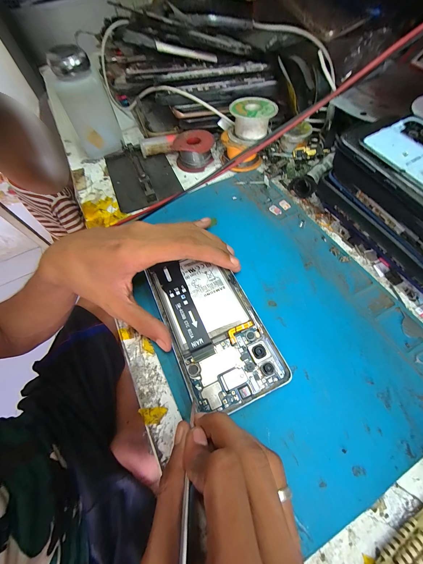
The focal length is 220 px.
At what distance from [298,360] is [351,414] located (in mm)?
46

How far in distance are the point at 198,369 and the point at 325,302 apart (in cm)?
12.0

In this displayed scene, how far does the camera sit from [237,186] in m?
0.263

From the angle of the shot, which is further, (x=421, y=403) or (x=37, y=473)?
(x=37, y=473)

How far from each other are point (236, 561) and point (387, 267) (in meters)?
0.229

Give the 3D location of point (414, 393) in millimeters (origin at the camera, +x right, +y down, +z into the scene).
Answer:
(143, 78, 153)

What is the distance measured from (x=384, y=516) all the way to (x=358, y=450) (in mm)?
31

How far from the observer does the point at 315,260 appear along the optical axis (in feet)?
0.681

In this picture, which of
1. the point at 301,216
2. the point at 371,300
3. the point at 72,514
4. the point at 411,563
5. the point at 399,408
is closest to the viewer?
the point at 411,563

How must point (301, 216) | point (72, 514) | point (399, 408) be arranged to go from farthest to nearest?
point (72, 514), point (301, 216), point (399, 408)

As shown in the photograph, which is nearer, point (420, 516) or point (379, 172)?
point (420, 516)

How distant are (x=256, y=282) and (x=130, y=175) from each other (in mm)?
216

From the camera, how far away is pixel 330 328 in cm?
17.5

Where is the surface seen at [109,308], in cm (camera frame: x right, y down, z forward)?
(-8.2, 2.2, 17.5)

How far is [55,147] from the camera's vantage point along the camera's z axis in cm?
86.9

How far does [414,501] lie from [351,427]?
0.045 meters

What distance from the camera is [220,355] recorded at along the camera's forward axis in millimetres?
166

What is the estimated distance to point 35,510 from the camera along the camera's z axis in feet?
0.864

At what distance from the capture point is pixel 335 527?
124 mm

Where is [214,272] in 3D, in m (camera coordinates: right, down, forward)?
(0.003, -0.008, 0.199)

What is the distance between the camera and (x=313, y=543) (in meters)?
0.121

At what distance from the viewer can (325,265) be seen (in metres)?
0.204
